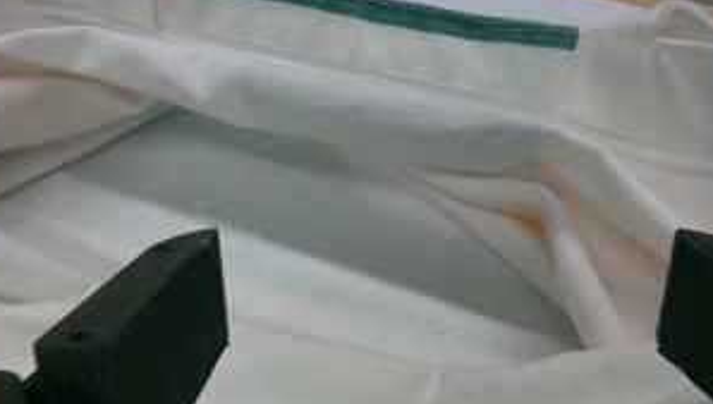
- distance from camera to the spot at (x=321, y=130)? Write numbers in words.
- one hundred seventy-eight millimetres
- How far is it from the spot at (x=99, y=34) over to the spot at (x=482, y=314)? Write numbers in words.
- one hundred sixty-eight millimetres
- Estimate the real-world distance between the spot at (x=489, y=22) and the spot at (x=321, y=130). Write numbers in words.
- sixty-six millimetres
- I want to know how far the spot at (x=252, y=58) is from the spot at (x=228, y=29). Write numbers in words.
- twenty-one millimetres
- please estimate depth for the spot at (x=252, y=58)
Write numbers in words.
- one hundred eighty-seven millimetres
